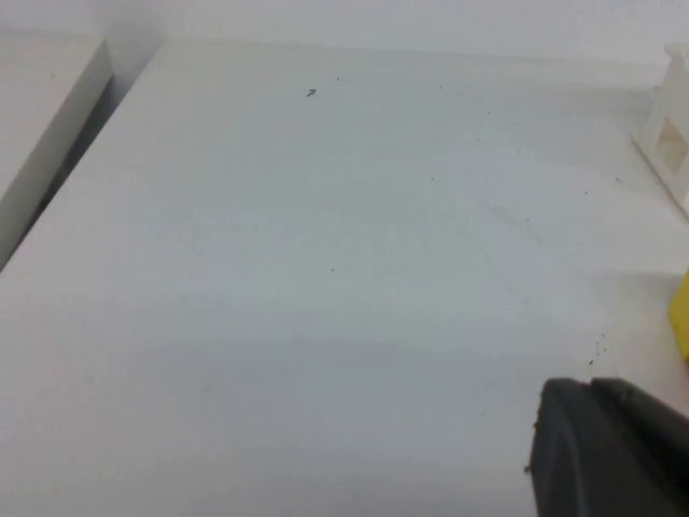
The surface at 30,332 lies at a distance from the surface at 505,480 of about 24 centimeters.
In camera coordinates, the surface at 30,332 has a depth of 34 centimeters.
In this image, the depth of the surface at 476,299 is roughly 34 centimeters.
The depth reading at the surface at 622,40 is 58 centimeters.
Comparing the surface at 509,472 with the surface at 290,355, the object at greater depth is the surface at 290,355.
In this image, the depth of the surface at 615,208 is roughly 39 centimeters.
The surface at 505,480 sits 26 centimeters from the camera.
